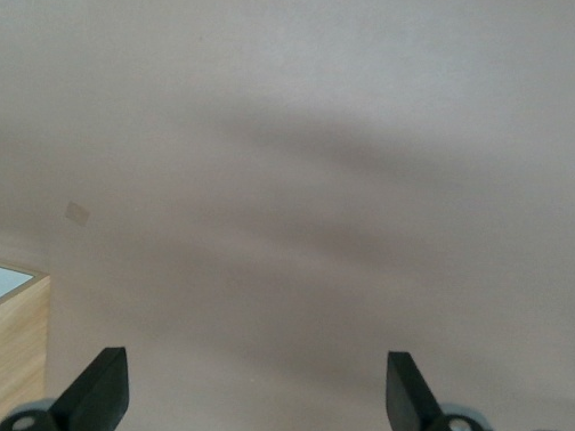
### How far back from the lens is pixel (x=374, y=340) in centimeters?
52.9 cm, roughly.

### Check which of pixel (x=545, y=284) and pixel (x=18, y=259) is farther from the camera.
That's pixel (x=18, y=259).

### In the actual world, pixel (x=411, y=65) is how far from pixel (x=488, y=68) in centimeters?
I get 7.7 cm.

### How far away from the viewer does pixel (x=411, y=65) sit in centimeters?
44.3 cm.

### camera to pixel (x=488, y=68) distance pls
Answer in centimeters.
Approximately 43.5 cm.

### Report the depth value at pixel (x=423, y=185). Answer in centimeters.
It's 47.4 cm away.

### Please tell me the depth of pixel (x=22, y=190) as seen from the camera. Answer in centimeters.
It's roughly 54.0 cm from the lens.

